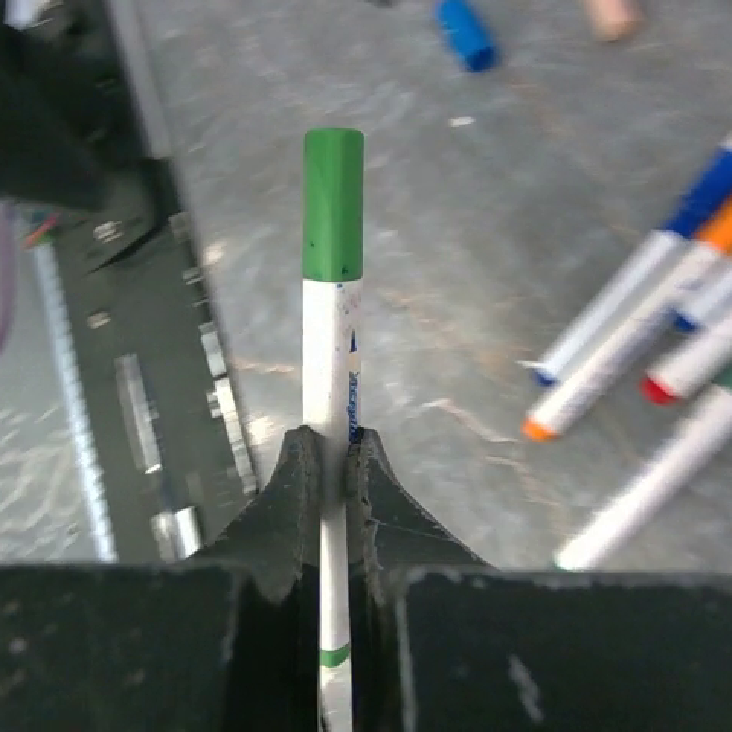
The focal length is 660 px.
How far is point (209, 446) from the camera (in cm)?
35.7
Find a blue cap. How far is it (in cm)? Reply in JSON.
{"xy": [468, 34], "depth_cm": 27.2}
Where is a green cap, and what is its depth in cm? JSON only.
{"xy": [333, 145], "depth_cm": 12.8}
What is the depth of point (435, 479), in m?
0.286
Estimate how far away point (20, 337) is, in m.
0.452
